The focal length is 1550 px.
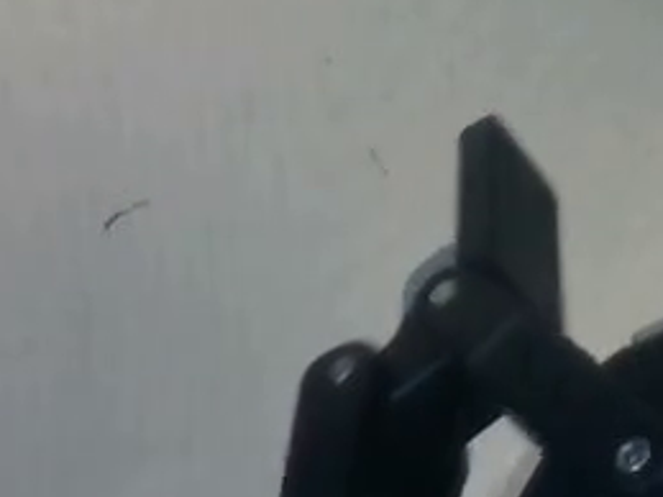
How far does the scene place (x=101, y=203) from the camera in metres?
0.497

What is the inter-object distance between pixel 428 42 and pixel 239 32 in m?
0.057

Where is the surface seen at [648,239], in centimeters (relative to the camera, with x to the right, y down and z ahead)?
(10.1, -0.3, 49.0)

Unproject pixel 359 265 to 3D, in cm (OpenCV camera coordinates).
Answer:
(0.9, 0.5, 49.9)

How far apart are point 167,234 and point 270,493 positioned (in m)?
0.096

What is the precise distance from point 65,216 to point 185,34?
0.070 metres

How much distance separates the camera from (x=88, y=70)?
0.483m

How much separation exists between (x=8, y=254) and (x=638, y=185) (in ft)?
0.653

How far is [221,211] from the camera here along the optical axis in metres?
0.496

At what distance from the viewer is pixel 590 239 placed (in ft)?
1.610

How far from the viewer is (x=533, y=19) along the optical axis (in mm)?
469

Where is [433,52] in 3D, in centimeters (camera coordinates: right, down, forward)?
(3.1, -6.0, 47.5)

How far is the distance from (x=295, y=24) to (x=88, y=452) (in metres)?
0.160

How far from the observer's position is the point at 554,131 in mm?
480

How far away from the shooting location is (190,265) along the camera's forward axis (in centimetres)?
50.2

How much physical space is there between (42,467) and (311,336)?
3.95 inches

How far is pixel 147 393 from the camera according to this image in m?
0.518

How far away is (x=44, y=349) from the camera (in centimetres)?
51.5
